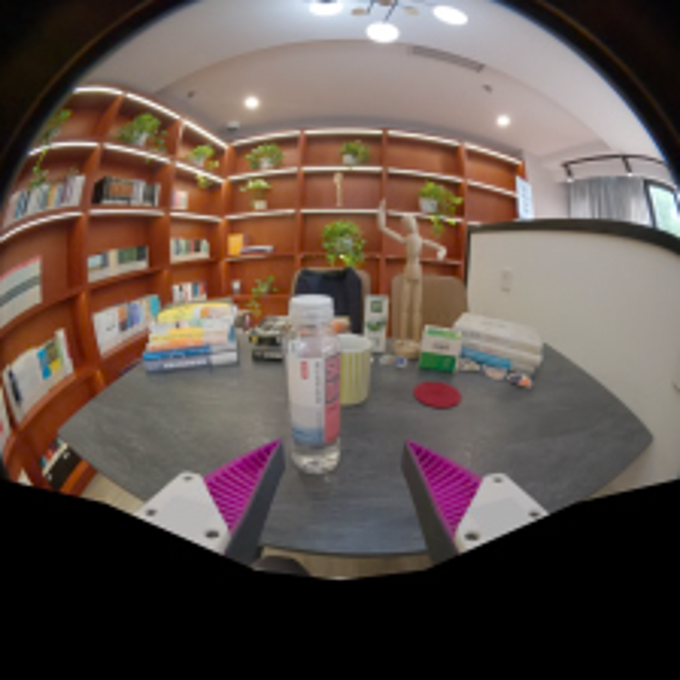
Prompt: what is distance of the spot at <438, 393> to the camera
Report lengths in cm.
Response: 47.7 cm

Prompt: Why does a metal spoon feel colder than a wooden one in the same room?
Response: Metal conducts heat away from your hand faster than wood does.

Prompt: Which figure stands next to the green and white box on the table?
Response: A jointed wooden mannequin stands next to the green and white box.

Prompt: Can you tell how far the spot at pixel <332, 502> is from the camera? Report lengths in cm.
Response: 25.5 cm

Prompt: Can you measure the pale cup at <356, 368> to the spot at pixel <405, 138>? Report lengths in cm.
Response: 259.6 cm

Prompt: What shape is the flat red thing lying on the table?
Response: The flat red thing is round.

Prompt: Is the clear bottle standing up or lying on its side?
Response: Standing upright

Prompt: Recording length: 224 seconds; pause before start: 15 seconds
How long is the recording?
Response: 224 seconds

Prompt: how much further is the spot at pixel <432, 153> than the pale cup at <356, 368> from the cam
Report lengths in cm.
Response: 164.3 cm

